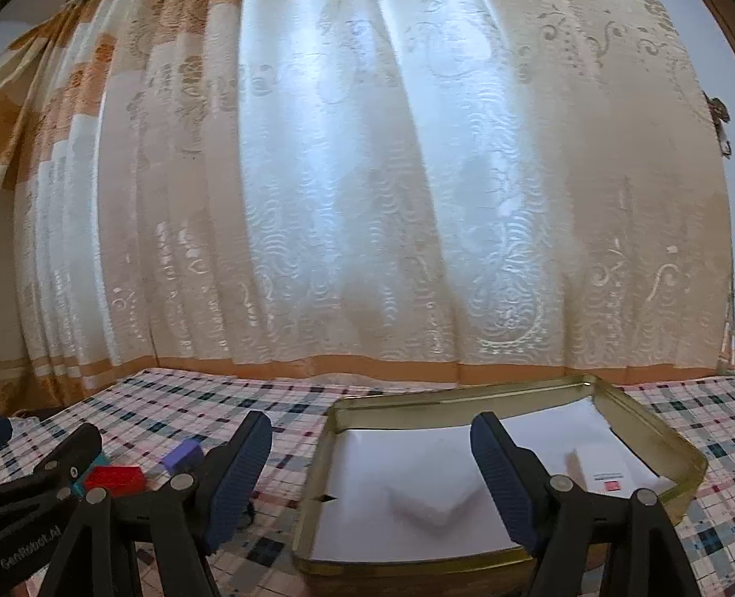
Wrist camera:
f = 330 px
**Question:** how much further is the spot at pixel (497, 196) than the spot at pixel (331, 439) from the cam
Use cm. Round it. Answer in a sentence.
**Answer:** It's 8 cm farther away.

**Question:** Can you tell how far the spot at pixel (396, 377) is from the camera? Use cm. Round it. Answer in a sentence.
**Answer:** The camera is 44 cm from the spot at pixel (396, 377).

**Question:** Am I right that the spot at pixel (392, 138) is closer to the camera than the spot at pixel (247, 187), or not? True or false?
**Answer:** True

